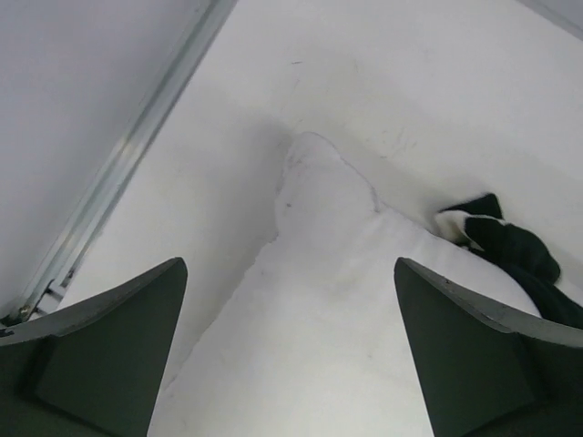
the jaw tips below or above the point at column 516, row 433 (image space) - above
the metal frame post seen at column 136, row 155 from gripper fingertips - 39.2 centimeters
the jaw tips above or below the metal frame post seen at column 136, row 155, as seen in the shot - below
